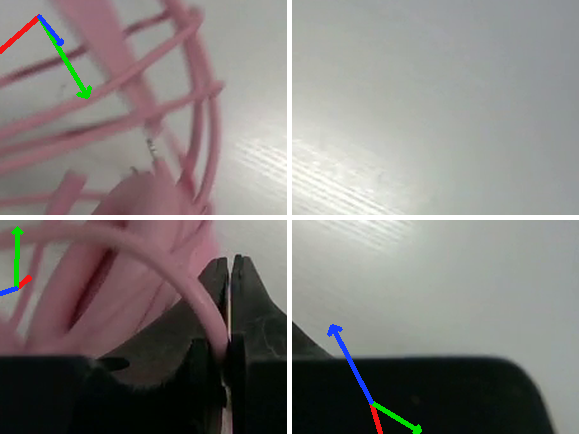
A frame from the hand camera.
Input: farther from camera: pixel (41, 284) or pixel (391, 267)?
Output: pixel (391, 267)
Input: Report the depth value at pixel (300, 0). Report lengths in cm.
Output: 40.2 cm
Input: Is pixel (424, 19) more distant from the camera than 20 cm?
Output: yes
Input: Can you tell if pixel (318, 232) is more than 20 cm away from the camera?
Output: yes
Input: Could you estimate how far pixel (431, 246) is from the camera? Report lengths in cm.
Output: 40.7 cm
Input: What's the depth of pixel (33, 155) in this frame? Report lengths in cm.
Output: 34.0 cm
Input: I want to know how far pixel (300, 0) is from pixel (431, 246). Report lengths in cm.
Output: 22.3 cm
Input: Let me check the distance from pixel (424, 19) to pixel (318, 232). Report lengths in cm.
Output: 20.5 cm
